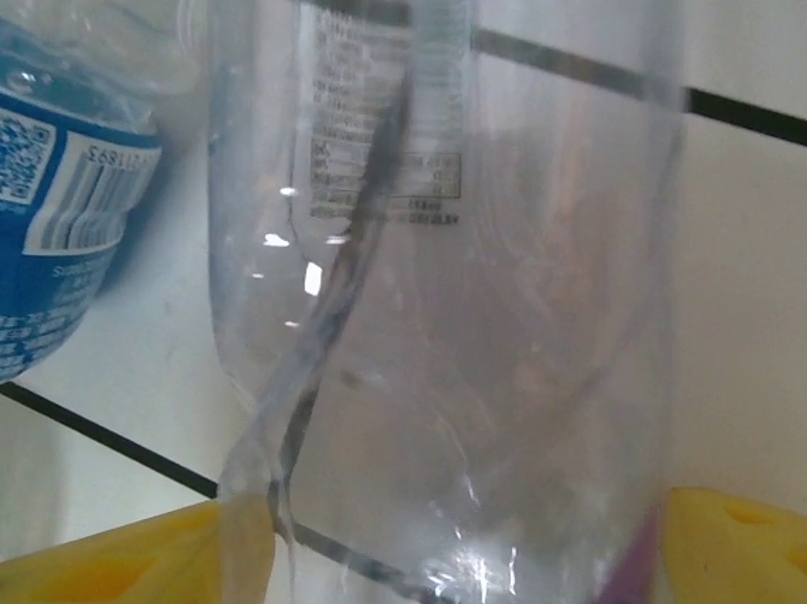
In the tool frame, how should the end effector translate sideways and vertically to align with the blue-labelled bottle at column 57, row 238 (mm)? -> 62 mm left, 45 mm up
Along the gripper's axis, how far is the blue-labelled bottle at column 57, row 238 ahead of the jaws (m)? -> 0.012 m
